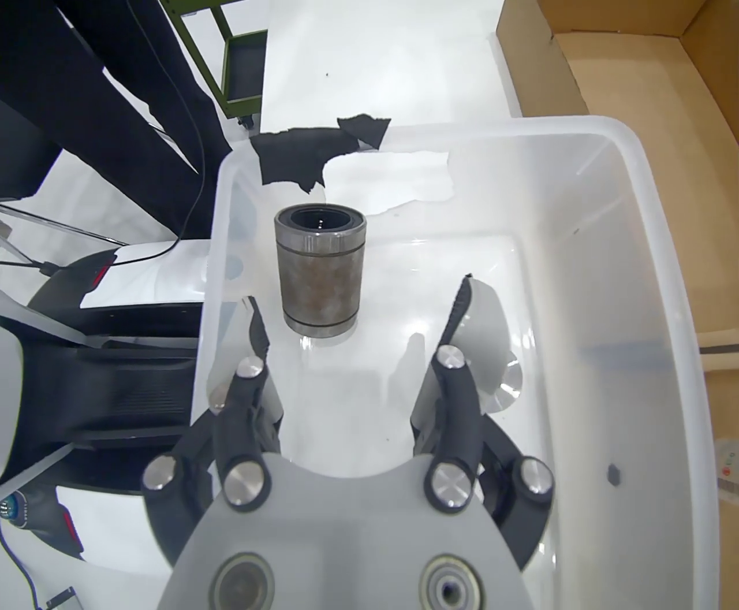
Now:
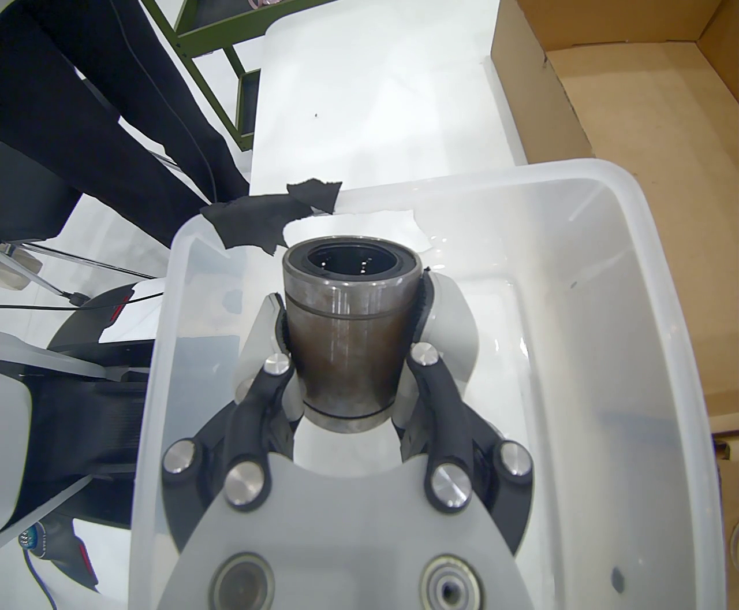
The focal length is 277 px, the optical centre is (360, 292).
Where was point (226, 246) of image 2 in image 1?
[264, 181]
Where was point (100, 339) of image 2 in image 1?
[82, 304]
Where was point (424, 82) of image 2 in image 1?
[435, 52]
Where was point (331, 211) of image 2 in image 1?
[377, 147]
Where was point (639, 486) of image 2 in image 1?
[628, 389]
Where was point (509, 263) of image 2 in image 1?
[513, 220]
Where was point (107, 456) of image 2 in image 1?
[91, 424]
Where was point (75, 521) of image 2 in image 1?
[58, 488]
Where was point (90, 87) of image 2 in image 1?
[78, 37]
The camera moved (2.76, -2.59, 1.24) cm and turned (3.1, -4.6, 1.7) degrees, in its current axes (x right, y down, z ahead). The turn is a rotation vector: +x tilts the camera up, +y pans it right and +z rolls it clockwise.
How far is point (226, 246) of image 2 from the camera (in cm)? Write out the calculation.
Same point in image 1: (264, 181)
Lens distortion: small
With the camera's turn undone = (264, 181) rotated by (-3.1, 4.6, -1.7) degrees = (287, 203)
Shift in x = 287 - 226 = 61 px
Pixels from centre = 287 - 360 = -73 px
Depth = (focal length * move right - pixels from centre * move ahead) / shift = (277 * 2.76 - (-73) * 1.24) / 61 = (764.52 - (-90.52)) / 61 = 855.04 / 61 = 14.0 cm
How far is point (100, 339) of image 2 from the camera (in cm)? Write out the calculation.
Same point in image 1: (82, 304)
Lens distortion: too large to triangulate
Depth by eye ~ 51.3 cm
